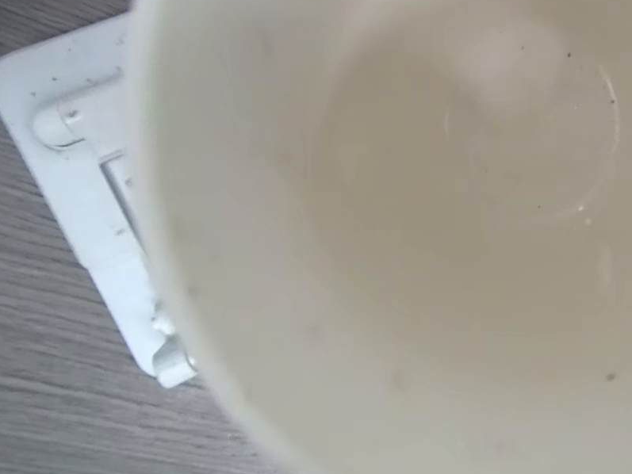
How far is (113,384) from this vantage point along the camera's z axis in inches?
8.94

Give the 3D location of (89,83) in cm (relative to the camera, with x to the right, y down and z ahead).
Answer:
(-6.6, -4.6, 19.9)

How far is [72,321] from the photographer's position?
225mm

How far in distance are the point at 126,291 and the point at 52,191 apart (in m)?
0.036

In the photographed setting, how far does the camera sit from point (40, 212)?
0.221 m

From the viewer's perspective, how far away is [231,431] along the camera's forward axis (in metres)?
0.227

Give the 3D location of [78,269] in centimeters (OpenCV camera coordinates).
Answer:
(-7.5, 0.9, 22.3)

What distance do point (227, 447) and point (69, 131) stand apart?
117 millimetres

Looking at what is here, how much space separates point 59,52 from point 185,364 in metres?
0.099

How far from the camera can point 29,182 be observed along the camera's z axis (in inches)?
8.63

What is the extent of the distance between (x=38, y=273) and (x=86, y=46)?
2.92 inches

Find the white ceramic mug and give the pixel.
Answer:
[542,161]

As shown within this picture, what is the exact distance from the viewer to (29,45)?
0.699 ft

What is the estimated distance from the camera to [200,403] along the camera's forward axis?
0.226 m

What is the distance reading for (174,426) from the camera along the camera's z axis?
228 mm
